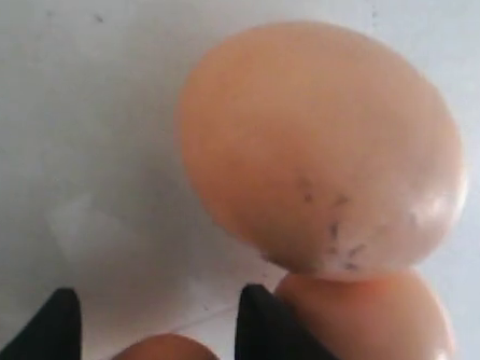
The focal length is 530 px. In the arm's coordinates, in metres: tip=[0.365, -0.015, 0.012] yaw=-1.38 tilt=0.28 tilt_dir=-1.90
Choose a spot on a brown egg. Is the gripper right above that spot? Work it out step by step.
Brown egg: at (321, 148)
Going straight down, the gripper lands at: (160, 326)
Gap right in the picture ≈ 0.021 m
Gap up in the picture ≈ 0.050 m
Picture right, in the arm's axes = (cos(yaw), sin(yaw)) = (cos(-1.38), sin(-1.38)) = (0.190, -0.982)
Picture up, in the arm's axes = (-sin(yaw), cos(yaw)) = (0.982, 0.190)
Move = gap right · picture right + gap up · picture up = 0.021 · (0.190, -0.982) + 0.050 · (0.982, 0.190) = (0.053, -0.011) m
Target = tip + move = (0.365, -0.015) + (0.053, -0.011) = (0.418, -0.026) m
Length of the move = √(0.053² + (-0.011)²) = 0.054 m
Lined up (within 0.02 m)? 0.054 ≥ 0.02, so no
